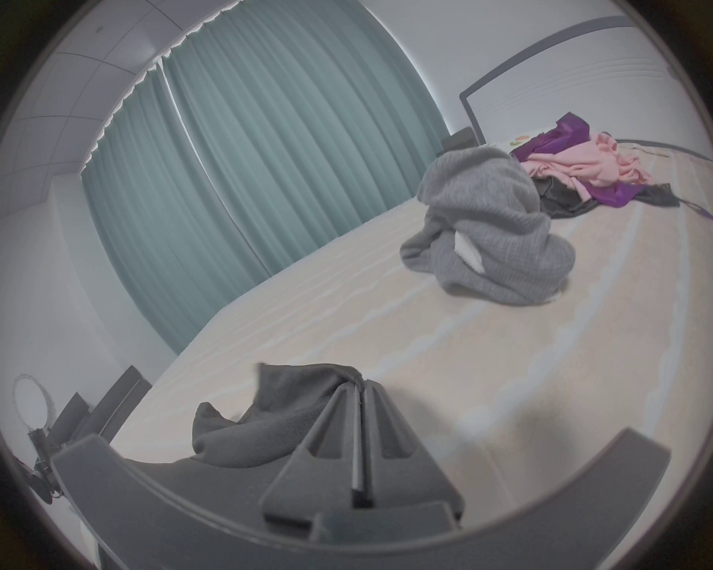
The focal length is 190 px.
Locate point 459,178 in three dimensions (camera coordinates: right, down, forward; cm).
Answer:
(11.5, -11.8, 18.0)

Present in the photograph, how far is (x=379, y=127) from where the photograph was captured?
3.660 ft

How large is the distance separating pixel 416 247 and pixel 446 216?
0.261 ft

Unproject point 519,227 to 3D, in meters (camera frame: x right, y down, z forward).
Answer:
(0.125, -0.044, 0.116)

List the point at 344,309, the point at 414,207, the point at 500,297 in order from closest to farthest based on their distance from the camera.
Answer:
the point at 500,297
the point at 344,309
the point at 414,207

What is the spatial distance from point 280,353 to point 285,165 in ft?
4.316

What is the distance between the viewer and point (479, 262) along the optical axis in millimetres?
159

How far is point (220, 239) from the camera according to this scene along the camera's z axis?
4.280 ft

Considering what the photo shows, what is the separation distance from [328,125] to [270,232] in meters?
0.854

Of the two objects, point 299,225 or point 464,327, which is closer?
point 464,327

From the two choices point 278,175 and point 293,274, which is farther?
point 278,175

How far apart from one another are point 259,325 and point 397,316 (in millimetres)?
343

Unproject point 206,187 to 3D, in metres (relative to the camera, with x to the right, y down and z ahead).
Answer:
(-1.139, -0.744, 1.138)

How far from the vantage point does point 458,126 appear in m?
1.030

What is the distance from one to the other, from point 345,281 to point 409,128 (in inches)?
56.32

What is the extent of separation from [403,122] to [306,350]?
159.9cm

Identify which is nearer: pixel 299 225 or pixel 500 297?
pixel 500 297

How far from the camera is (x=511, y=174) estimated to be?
0.150 metres

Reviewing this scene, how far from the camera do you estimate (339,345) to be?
211mm

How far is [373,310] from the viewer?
23.7cm

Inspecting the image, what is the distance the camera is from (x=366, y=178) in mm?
1226

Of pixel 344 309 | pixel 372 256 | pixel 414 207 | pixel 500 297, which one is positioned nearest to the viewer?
pixel 500 297

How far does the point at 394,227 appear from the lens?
21.68 inches
